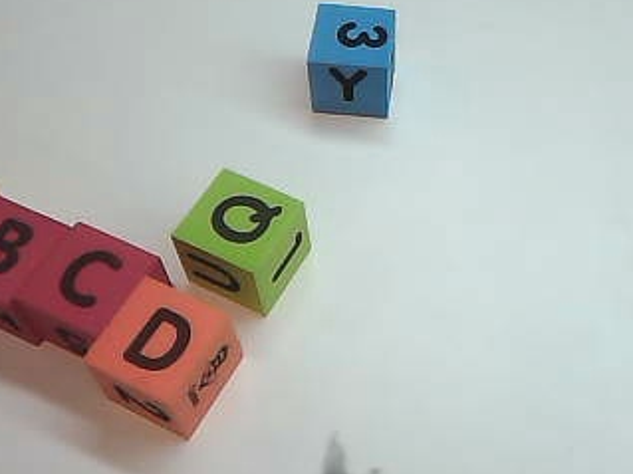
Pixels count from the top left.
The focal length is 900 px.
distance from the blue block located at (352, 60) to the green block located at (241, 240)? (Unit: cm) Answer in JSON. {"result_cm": 13.9}
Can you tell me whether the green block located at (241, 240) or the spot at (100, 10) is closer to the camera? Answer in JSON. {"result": "green block located at (241, 240)"}
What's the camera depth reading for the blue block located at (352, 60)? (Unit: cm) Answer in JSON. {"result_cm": 54.6}
